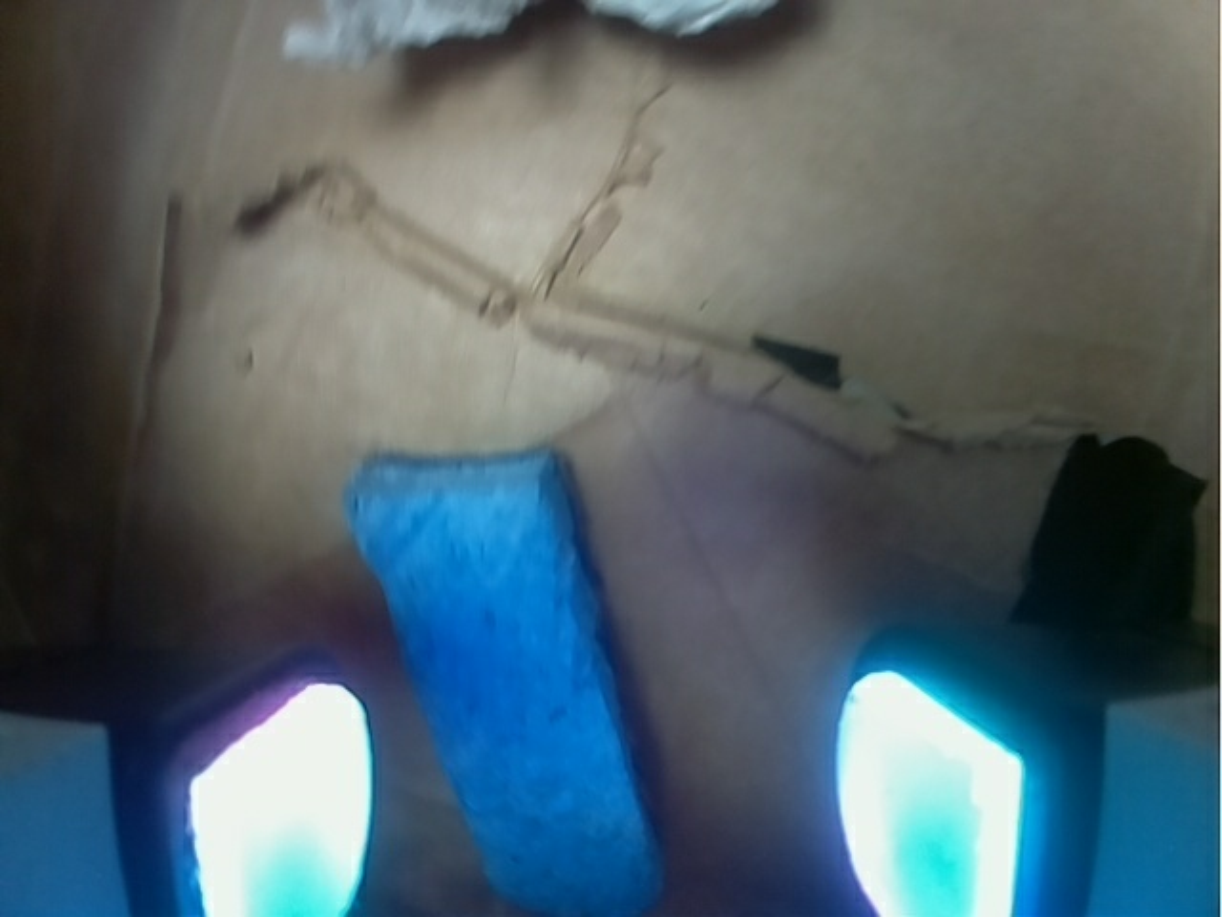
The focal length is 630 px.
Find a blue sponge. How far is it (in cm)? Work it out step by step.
Pixel: (468, 543)
Edges: (424, 708), (606, 659)
Size in pixels = sqrt((606 - 424)**2 + (708 - 659)**2) = 188 px
Actual size ~ 2.7 cm
Distance = focal length * actual size / size in pixels = 630 * 2.7 / 188 = 9.0 cm
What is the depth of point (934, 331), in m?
0.092
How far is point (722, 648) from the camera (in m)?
0.100
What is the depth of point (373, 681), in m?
0.105
